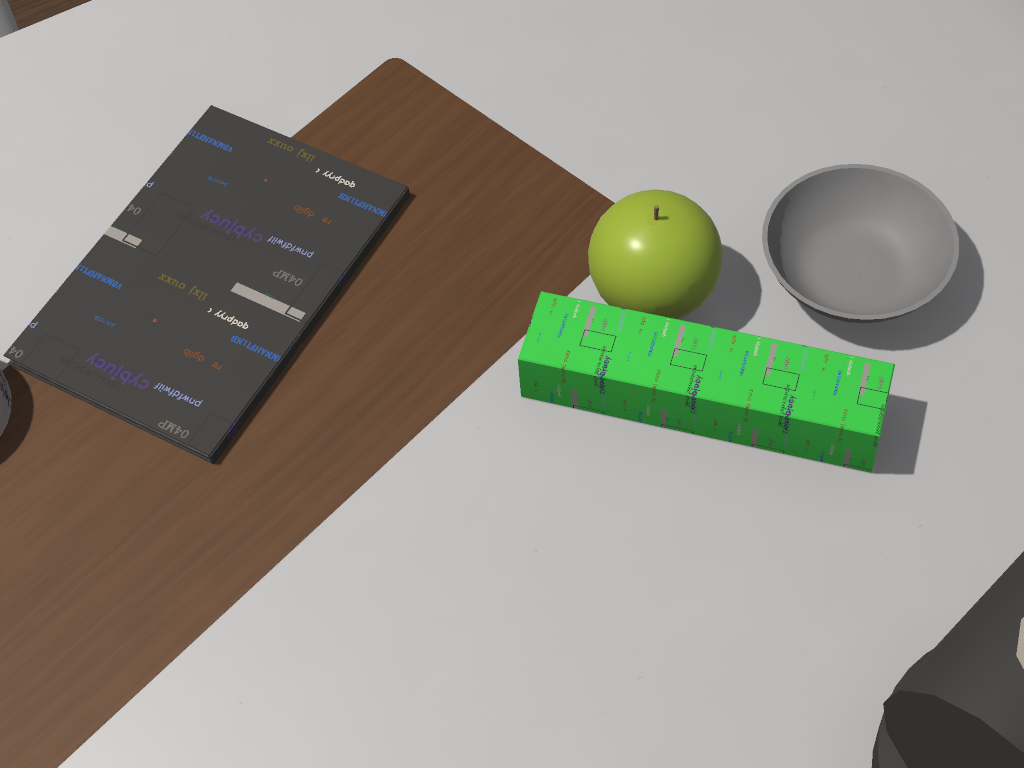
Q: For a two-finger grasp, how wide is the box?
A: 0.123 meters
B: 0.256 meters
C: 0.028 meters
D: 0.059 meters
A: D
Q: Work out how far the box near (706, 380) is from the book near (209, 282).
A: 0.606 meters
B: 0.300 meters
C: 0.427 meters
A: B
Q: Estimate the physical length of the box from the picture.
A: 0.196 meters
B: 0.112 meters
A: A
